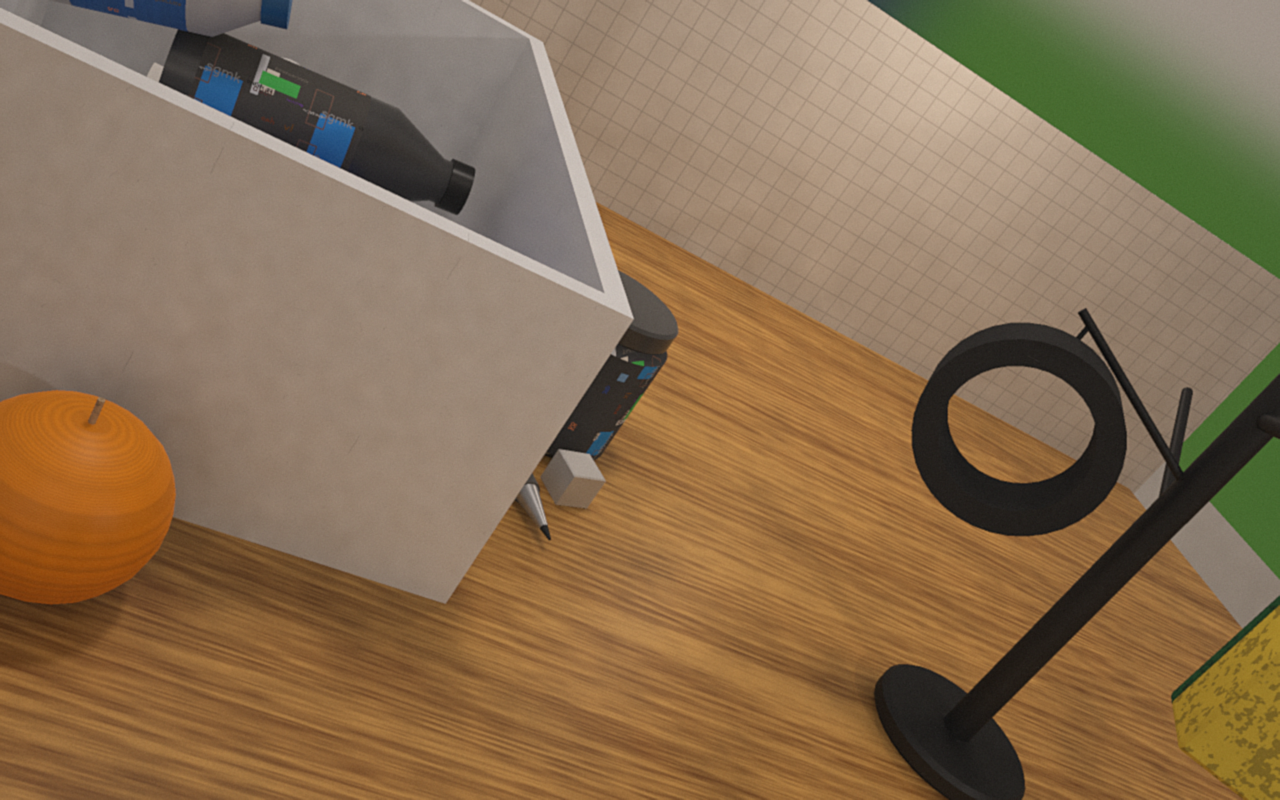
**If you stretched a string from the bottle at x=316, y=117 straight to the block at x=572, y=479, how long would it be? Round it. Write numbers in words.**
twenty-four centimetres

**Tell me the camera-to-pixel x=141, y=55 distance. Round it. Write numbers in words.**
seventy-four centimetres

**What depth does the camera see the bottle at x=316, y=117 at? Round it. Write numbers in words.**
sixty centimetres

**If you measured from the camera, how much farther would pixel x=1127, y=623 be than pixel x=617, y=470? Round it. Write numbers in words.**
thirty centimetres

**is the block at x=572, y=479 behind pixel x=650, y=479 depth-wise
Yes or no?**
no

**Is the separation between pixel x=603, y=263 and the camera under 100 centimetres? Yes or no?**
yes

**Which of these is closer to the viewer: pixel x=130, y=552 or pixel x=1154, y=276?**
pixel x=130, y=552

